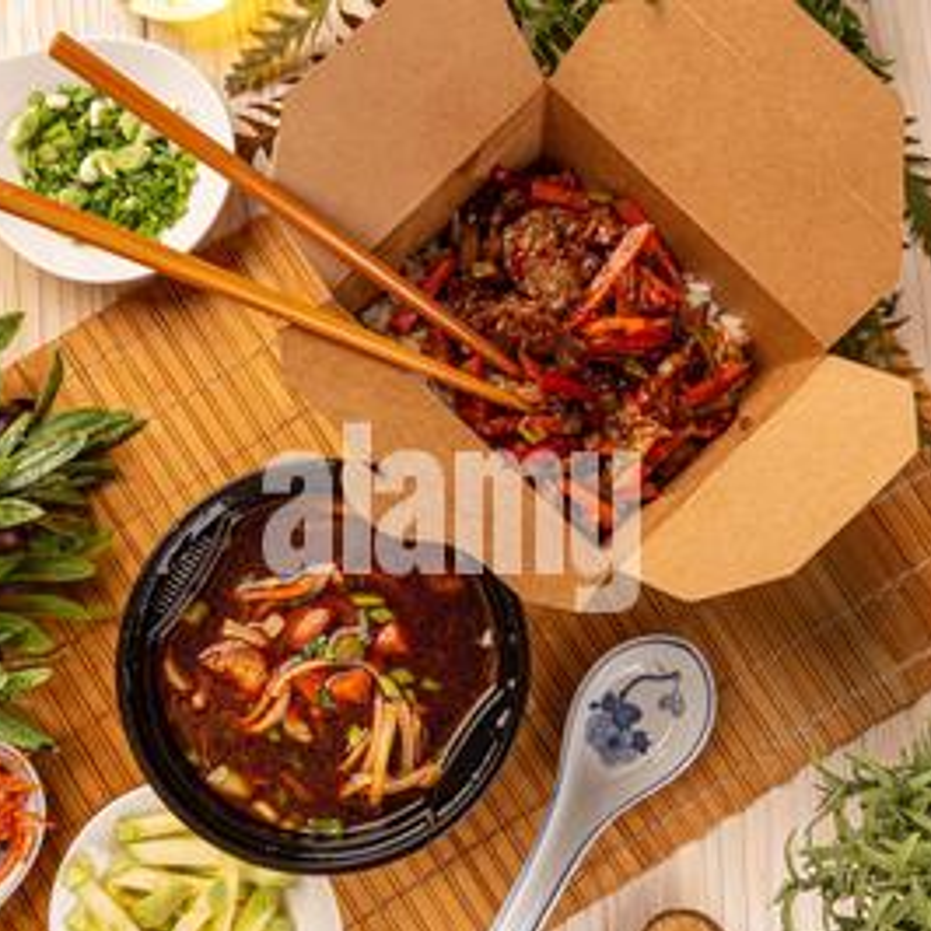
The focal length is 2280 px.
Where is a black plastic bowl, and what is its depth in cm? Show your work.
Location: (225, 817)
Endpoints: (124, 617), (477, 799)
Size in the image = sqrt((477 - 124)^2 + (799 - 617)^2) = 397 px
Real size: about 14.5 cm
Depth = focal length * real size / size in the image = 2280 * 14.5 / 397 = 83.3 cm
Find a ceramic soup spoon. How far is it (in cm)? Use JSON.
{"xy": [603, 778], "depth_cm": 87.2}
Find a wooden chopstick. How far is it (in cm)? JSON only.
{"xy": [225, 285], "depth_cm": 80.2}
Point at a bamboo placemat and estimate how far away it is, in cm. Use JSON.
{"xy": [449, 897], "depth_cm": 88.8}
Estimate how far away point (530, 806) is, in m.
0.889
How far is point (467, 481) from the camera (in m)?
0.788
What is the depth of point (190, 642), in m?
0.842
